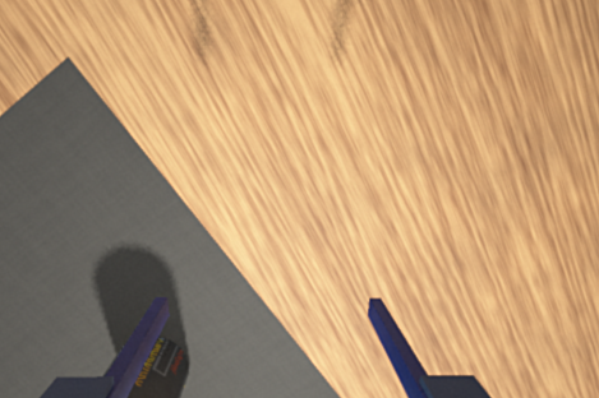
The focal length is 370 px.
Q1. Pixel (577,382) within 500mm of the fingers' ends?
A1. Yes.

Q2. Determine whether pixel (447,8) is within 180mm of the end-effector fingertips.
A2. No.

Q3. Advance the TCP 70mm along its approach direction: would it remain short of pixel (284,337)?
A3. Yes.

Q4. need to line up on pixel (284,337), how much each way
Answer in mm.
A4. 12 to the right, 115 down

